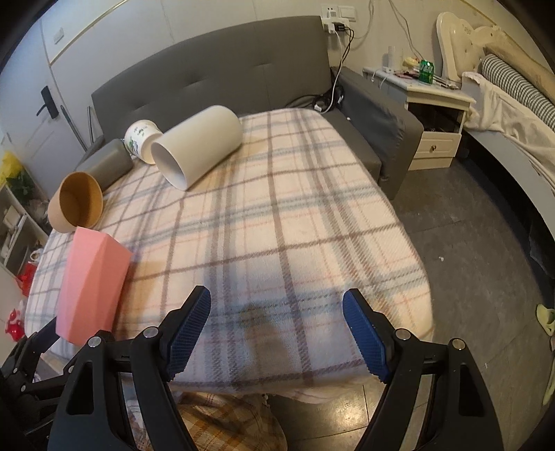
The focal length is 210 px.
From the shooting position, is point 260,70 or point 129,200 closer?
point 129,200

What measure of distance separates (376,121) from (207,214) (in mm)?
592

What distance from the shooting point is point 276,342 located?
0.401 ft

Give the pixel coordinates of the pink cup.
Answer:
(91, 282)

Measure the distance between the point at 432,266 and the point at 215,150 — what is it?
2.526 feet

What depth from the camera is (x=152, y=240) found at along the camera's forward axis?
19.3cm

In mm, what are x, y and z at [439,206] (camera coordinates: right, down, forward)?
(735, -121, 761)

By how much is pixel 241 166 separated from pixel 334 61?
926 mm

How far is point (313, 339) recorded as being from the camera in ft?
0.393

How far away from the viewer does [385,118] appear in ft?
1.583

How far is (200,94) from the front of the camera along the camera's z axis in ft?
2.396

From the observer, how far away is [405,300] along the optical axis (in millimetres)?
123

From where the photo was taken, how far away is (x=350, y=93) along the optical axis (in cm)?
63.8

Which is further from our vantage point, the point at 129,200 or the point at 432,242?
the point at 432,242

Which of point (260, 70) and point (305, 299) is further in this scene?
point (260, 70)

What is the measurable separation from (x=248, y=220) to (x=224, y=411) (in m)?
0.228

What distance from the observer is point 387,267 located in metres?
0.141

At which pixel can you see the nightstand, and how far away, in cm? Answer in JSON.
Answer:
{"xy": [437, 118], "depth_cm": 78.6}

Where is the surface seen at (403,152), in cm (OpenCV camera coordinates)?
(35.0, -22.4, 48.7)

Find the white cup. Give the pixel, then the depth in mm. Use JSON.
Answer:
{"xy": [200, 147], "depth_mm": 204}
